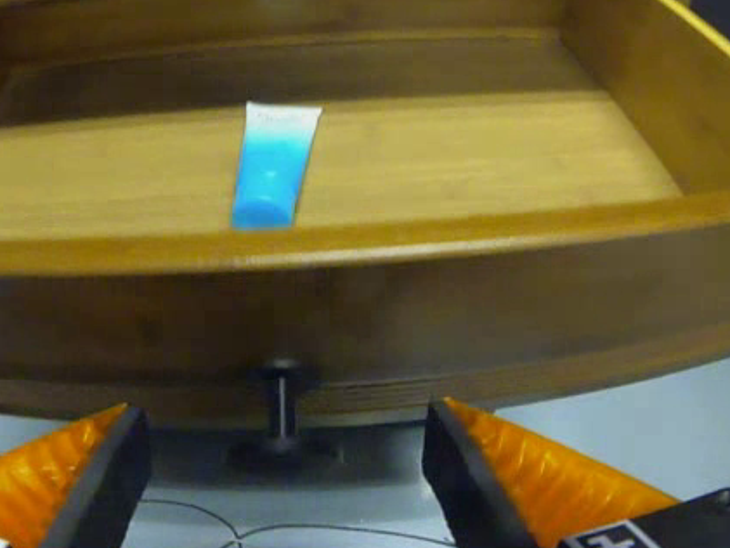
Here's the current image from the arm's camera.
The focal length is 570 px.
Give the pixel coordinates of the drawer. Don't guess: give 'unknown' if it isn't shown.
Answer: column 292, row 285
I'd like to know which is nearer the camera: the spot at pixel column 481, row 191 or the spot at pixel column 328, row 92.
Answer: The spot at pixel column 481, row 191
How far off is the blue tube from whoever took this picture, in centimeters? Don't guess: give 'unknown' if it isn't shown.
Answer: 31.0 cm
